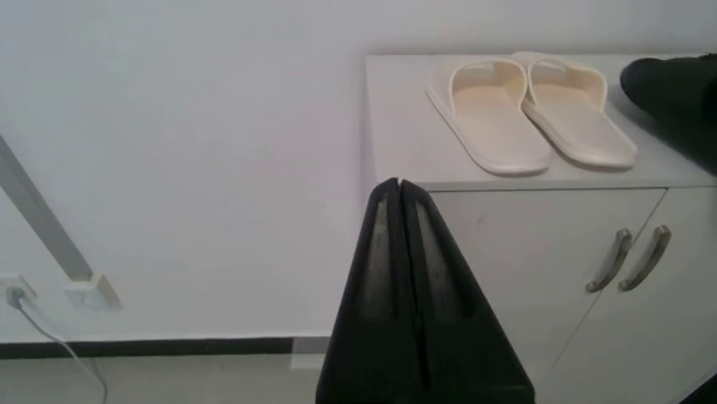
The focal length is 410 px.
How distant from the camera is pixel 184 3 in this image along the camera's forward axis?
0.467 metres

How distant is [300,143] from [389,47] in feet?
0.578

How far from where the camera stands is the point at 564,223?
0.342 metres

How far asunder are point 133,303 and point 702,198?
0.868m

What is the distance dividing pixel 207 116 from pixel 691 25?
0.633 metres

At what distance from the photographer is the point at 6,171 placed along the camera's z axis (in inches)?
22.82

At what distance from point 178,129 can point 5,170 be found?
25.5 centimetres

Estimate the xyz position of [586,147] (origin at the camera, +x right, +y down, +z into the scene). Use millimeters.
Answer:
(176, -42, 316)

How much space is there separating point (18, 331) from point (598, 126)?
3.499 ft

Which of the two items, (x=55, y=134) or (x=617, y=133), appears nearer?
(x=617, y=133)

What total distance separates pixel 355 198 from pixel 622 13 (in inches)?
16.63

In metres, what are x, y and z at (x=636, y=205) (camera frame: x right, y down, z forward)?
(0.229, 0.003, 0.335)

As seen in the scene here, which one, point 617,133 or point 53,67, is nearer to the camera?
point 617,133

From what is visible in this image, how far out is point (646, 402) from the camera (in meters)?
0.590

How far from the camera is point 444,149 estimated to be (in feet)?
1.105

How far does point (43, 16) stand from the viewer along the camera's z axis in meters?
0.471

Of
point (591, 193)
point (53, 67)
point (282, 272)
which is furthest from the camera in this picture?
point (282, 272)

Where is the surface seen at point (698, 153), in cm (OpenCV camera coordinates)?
(28.8, -4.1, 34.3)

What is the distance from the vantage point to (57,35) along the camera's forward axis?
483 mm

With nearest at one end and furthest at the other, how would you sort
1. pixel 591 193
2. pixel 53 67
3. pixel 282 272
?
1. pixel 591 193
2. pixel 53 67
3. pixel 282 272

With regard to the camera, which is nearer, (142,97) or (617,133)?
(617,133)

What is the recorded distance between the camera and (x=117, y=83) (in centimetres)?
51.9

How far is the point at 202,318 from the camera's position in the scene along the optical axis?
82.3cm
